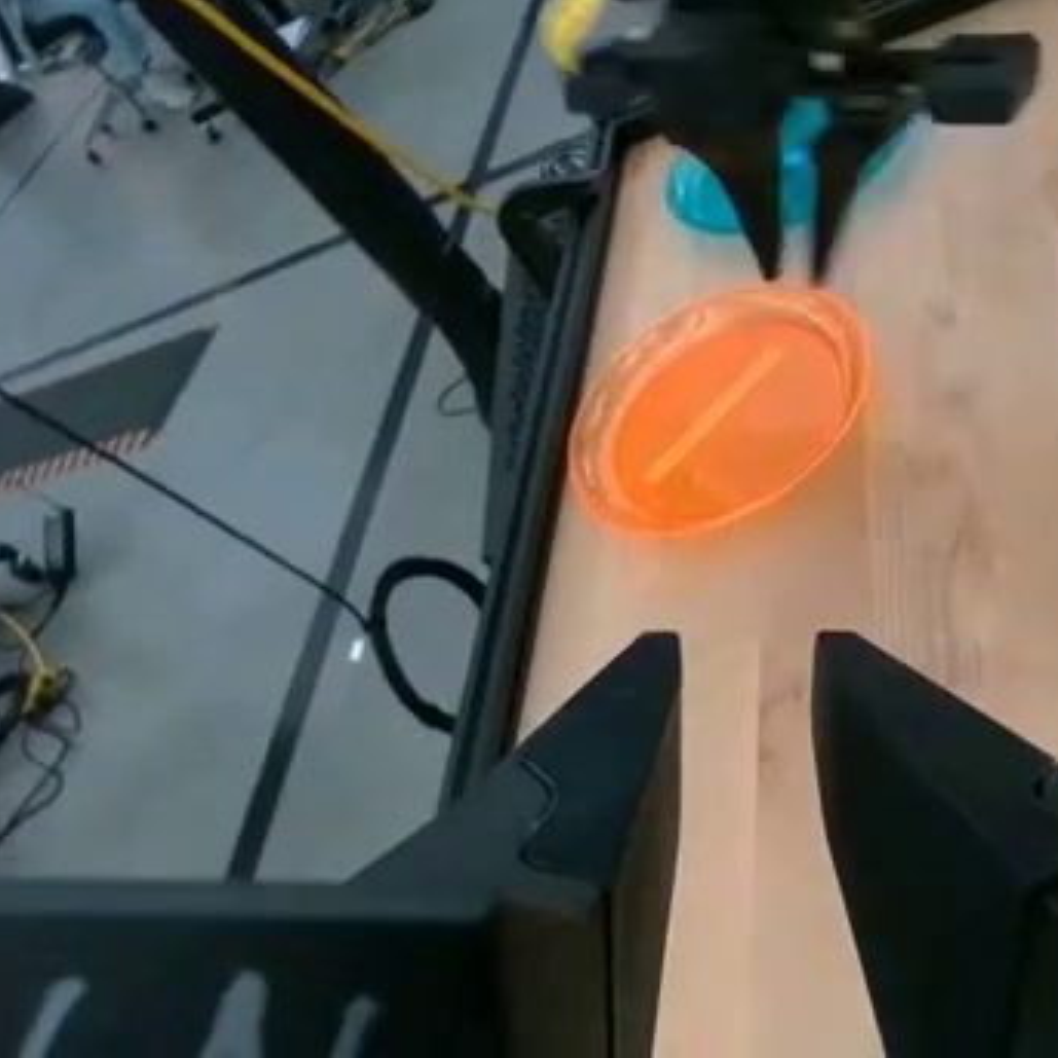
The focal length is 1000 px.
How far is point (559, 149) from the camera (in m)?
2.790
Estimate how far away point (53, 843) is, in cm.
202.5
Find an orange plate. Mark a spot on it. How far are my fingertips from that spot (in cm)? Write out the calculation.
Where the fingertips would meet: pixel (761, 687), depth ≈ 11.0 cm
Orange plate: pixel (723, 411), depth ≈ 50.0 cm
Ahead = object depth − fingertip depth = 50.0 − 11.0 = 39.0 cm
Right of the fingertips ≈ 1.7 cm
Down from the fingertips ≈ -6.9 cm
Straight-line distance = √(ahead² + right² + down²) = √(39.0² + 1.7² + (-6.9)²) = 39.6 cm
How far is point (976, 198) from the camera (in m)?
0.508
